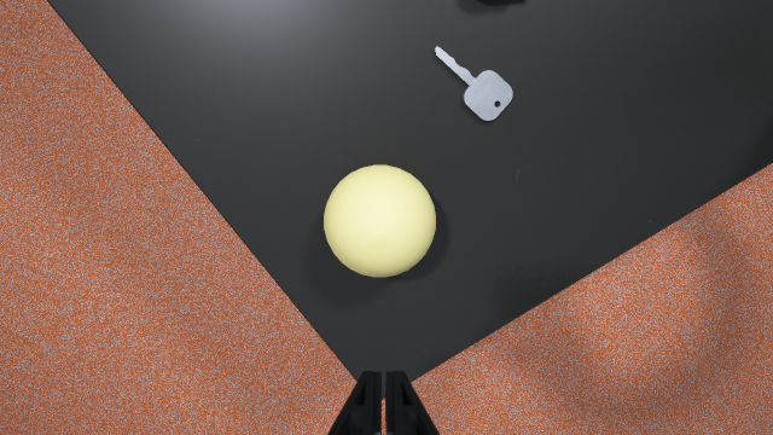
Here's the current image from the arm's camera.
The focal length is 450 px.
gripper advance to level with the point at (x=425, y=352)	19.9 centimeters
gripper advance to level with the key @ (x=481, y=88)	19.7 centimeters
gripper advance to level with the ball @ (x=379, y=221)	13.4 centimeters
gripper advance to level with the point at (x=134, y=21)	20.0 centimeters
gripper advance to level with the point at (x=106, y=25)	19.9 centimeters
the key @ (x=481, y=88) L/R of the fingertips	Right
